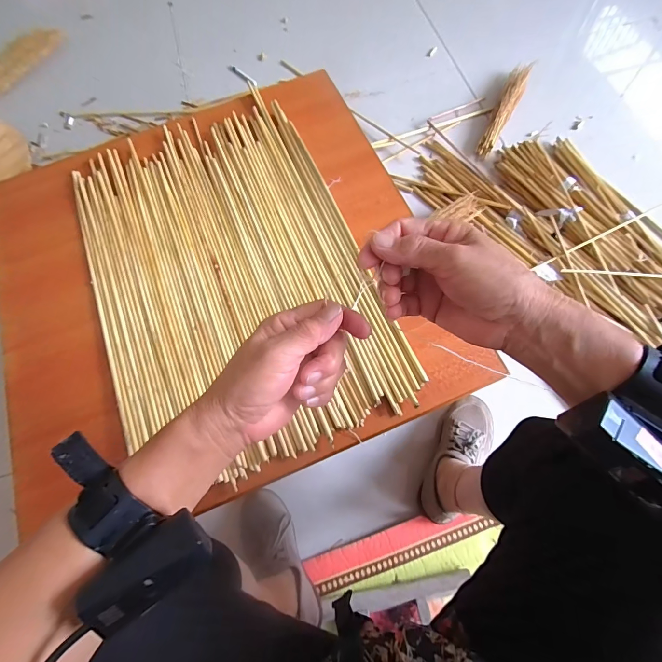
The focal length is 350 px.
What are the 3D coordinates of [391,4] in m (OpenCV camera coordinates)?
(0.208, -1.119, 1.198)

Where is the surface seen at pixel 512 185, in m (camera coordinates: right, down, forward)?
(0.452, -0.363, 0.872)

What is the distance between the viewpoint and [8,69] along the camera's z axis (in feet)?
3.61

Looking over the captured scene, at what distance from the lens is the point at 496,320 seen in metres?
0.23

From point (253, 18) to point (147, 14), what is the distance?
39.3 cm

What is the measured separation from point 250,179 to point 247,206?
0.06m

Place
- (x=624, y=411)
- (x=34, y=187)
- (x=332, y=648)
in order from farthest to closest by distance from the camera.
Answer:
(x=34, y=187) > (x=332, y=648) > (x=624, y=411)

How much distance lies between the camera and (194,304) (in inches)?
22.10

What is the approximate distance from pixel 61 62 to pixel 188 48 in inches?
15.83

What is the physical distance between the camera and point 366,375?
0.50 m

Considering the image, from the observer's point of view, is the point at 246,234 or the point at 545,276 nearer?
the point at 246,234

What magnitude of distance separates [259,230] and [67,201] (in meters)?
0.38

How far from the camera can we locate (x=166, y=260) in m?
0.59

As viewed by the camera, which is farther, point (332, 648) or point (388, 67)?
point (388, 67)

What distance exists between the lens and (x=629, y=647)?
262mm

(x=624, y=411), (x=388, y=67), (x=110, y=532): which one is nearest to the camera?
(x=624, y=411)

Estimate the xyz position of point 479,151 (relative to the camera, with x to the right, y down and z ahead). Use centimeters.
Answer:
(38.7, -46.8, 91.1)

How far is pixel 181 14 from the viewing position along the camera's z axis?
121.3cm

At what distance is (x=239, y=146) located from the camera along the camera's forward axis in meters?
0.65

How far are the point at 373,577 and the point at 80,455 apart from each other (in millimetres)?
577

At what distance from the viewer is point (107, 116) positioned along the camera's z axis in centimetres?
106.2

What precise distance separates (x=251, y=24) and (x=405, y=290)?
132.9 centimetres
